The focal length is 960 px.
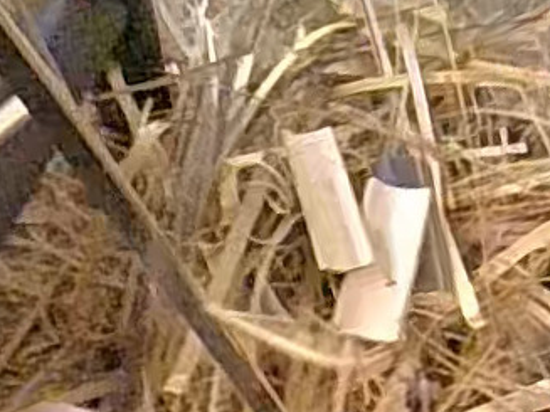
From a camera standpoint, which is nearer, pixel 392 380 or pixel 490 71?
pixel 392 380

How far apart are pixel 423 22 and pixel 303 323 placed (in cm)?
38.9

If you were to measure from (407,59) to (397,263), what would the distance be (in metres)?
0.258

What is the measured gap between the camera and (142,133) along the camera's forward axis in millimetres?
864

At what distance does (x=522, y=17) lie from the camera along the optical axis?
39.77 inches

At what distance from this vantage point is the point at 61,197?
0.901 metres

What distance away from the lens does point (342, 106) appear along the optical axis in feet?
3.011

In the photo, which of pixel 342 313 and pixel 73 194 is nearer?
pixel 342 313

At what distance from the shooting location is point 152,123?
0.874 meters

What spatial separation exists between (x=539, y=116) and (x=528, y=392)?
0.273m

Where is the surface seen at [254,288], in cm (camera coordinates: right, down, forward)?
(-1.6, 6.7, 78.7)

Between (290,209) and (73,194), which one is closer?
(290,209)

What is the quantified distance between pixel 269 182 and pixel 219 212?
50 mm

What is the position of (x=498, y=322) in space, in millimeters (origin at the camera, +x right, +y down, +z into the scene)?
(193, 100, 821)

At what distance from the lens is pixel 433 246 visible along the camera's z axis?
0.804 metres

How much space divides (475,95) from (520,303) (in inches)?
8.50

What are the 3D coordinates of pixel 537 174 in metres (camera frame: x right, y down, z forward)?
(0.243, -0.030, 0.879)

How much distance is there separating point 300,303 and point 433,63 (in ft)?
0.995

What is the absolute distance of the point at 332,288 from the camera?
0.789 meters

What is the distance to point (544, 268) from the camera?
0.847 m

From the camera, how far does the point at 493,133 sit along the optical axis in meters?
0.913
